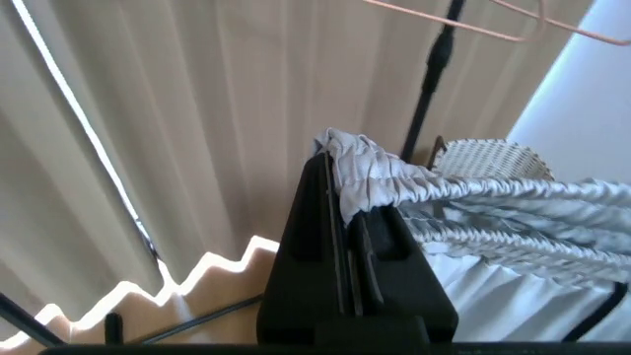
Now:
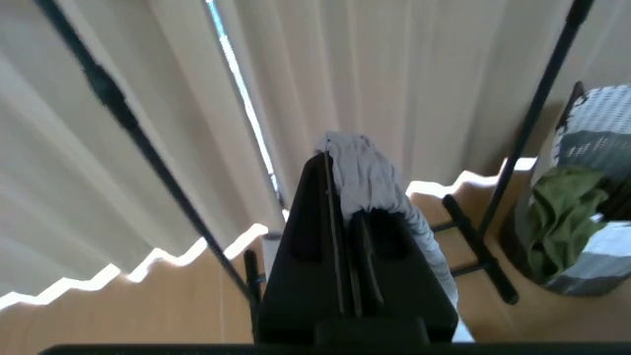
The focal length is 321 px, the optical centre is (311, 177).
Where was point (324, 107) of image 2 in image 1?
[198, 153]
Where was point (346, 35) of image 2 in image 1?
[218, 78]
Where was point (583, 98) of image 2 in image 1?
[443, 149]
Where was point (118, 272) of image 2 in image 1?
out of view
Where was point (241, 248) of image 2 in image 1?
[103, 313]
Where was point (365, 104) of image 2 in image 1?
[245, 148]
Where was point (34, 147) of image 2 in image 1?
out of view
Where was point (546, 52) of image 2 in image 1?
[413, 106]
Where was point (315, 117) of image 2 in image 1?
[187, 163]
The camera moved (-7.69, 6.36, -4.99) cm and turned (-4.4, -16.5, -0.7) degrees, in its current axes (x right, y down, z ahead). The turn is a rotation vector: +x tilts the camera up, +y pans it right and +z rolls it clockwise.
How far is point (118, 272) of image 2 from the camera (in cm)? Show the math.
Same point in image 1: out of view, so can't triangulate
Depth by eye ≈ 116.4 cm
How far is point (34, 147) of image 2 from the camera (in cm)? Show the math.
Same point in image 1: out of view, so can't triangulate
Depth by eye ≈ 77.9 cm
